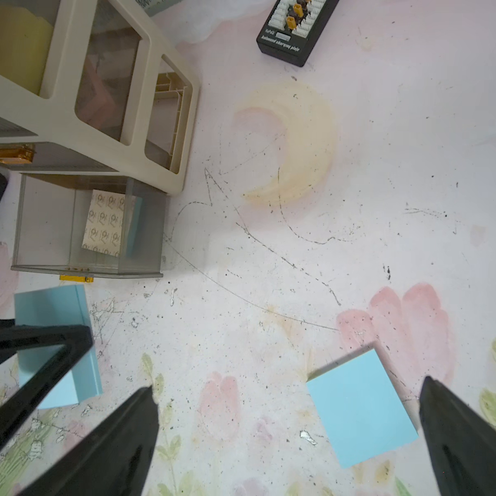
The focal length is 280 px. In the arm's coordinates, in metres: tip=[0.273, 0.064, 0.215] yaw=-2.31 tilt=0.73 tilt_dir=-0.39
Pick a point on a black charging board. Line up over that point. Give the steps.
Black charging board: pixel (280, 44)
Where the gripper would land: (343, 339)
Gap right in the picture ~ -0.062 m
Gap up in the picture ~ 0.319 m
Picture right, in the arm's axes = (cos(yaw), sin(yaw)) = (cos(-2.31), sin(-2.31)) = (-0.674, -0.739)
Picture up, in the arm's axes = (-sin(yaw), cos(yaw)) = (0.739, -0.674)
Move = gap right * picture right + gap up * picture up = -0.062 * (-0.674, -0.739) + 0.319 * (0.739, -0.674) = (0.278, -0.169) m
Target = tip + move = (0.273, 0.064) + (0.278, -0.169) = (0.551, -0.105) m
Length of the move = sqrt(0.278**2 + (-0.169)**2) = 0.325 m
Already lined up (within 0.02 m)? 0.325 >= 0.02, so no
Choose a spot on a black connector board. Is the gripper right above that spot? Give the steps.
Black connector board: pixel (296, 21)
Where the gripper would land: (343, 339)
Gap right in the picture ~ -0.042 m
Gap up in the picture ~ 0.346 m
Picture right, in the arm's axes = (cos(yaw), sin(yaw)) = (cos(-2.31), sin(-2.31)) = (-0.674, -0.739)
Picture up, in the arm's axes = (-sin(yaw), cos(yaw)) = (0.739, -0.674)
Move = gap right * picture right + gap up * picture up = -0.042 * (-0.674, -0.739) + 0.346 * (0.739, -0.674) = (0.284, -0.202) m
Target = tip + move = (0.273, 0.064) + (0.284, -0.202) = (0.557, -0.138) m
Length of the move = sqrt(0.284**2 + (-0.202)**2) = 0.349 m
Lined up (within 0.02 m)? 0.349 >= 0.02, so no
